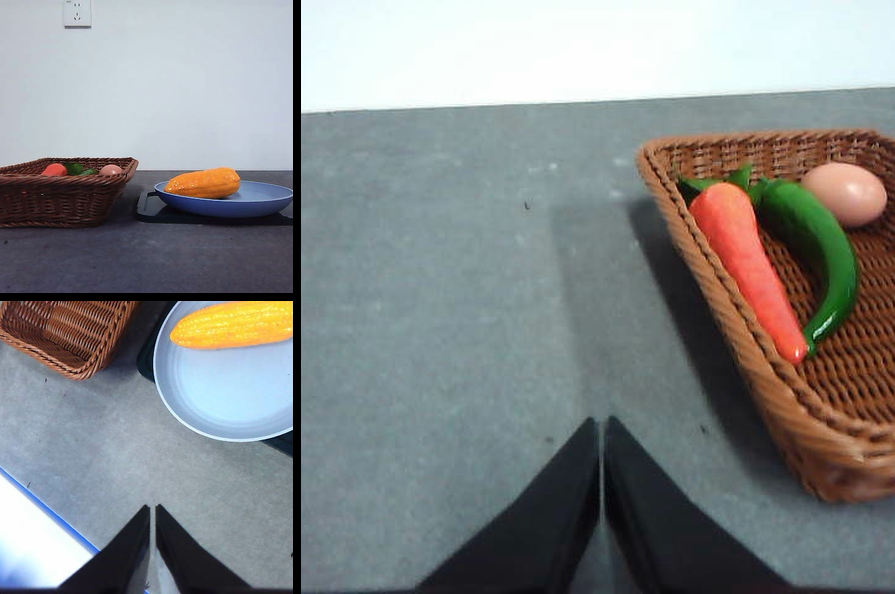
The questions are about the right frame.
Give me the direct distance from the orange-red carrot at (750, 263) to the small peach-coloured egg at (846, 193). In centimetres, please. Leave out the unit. 12.3
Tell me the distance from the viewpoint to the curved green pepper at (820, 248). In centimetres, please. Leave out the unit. 34.4
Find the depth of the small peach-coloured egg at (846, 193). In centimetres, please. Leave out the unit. 38.8
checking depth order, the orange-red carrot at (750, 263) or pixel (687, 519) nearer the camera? pixel (687, 519)
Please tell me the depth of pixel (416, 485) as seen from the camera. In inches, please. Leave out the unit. 9.7
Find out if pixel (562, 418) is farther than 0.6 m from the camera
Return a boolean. false
